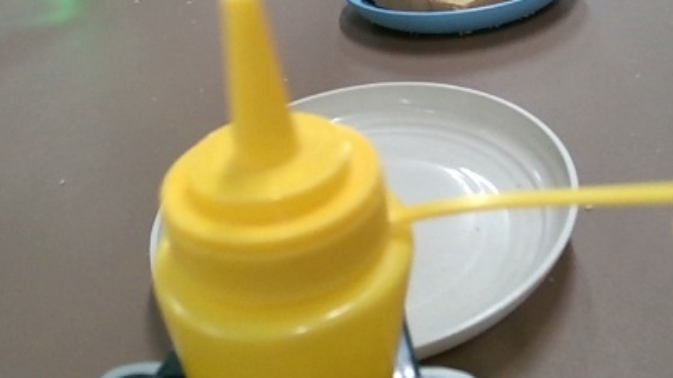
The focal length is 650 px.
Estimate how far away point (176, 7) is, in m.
0.669
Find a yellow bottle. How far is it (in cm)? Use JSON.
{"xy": [283, 261], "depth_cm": 9.0}
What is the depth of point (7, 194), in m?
0.407
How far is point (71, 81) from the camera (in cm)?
54.9
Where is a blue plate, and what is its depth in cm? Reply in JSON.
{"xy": [488, 17], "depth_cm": 46.7}
